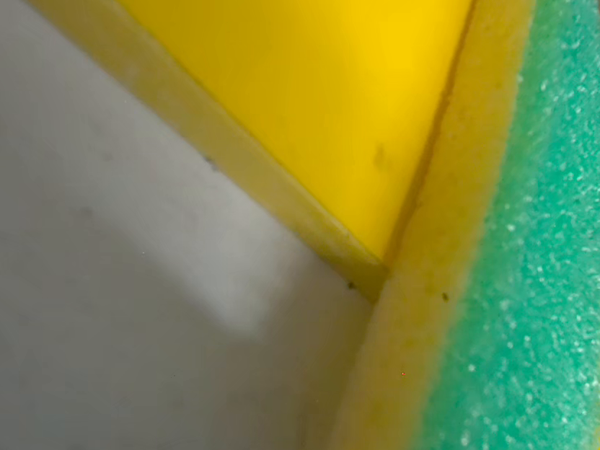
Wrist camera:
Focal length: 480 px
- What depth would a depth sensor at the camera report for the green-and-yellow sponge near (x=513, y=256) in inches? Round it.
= 3
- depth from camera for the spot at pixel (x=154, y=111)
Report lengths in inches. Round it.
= 3
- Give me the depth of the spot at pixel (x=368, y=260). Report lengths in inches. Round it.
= 3
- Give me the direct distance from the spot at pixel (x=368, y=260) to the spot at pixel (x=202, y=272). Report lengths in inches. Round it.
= 1
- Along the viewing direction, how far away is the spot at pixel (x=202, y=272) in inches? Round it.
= 3
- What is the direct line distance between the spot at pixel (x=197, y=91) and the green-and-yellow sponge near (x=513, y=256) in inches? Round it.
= 2
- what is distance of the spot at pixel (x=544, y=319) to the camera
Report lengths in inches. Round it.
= 3
